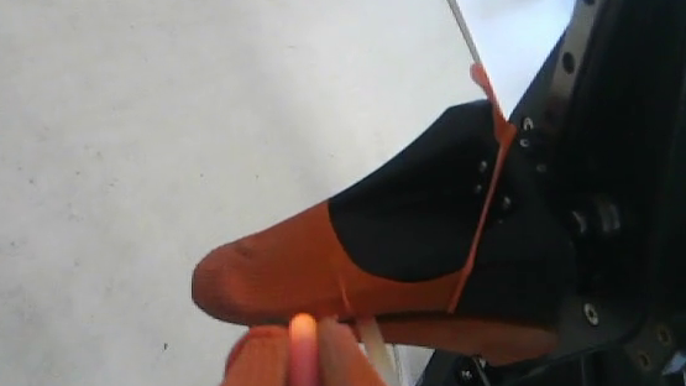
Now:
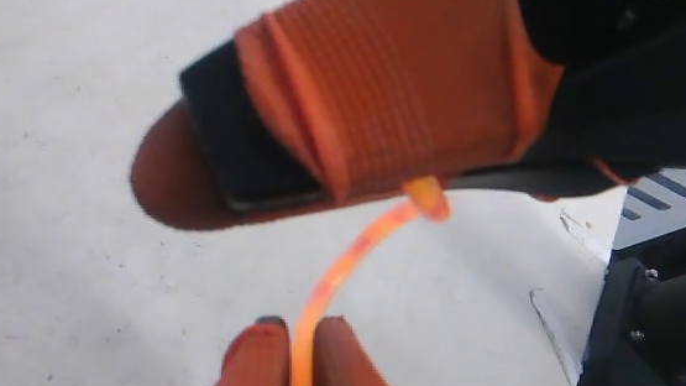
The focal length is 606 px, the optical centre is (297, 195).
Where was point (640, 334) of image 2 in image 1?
[468, 375]
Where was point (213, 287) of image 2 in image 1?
[123, 229]
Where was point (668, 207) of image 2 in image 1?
hidden
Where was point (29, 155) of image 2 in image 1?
out of view
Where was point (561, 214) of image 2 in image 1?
hidden
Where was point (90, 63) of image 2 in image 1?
out of view
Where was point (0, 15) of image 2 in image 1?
out of view
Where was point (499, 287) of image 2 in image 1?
hidden
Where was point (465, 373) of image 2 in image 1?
hidden
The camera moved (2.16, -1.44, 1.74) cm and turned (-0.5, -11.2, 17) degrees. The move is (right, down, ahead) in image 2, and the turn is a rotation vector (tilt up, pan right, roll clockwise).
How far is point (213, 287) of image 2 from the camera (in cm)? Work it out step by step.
In image 1: (123, 229)
Lens distortion: small
Without the rotation = (123, 229) rotated by (0.5, 11.2, -17) degrees = (260, 253)
Shift in x = 260 − 213 = 47 px
Pixels from centre = 260 − 297 = -37 px
Depth = (focal length × move right − pixels from centre × move ahead) ÷ shift = (606 × 2.16 − (-37) × 1.74) ÷ 47 = (1308.96 − (-64.38)) ÷ 47 = 1373.34 ÷ 47 = 29.2 cm
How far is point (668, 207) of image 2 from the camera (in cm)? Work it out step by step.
In image 1: hidden, so can't triangulate
Depth by eye ≈ 106.1 cm
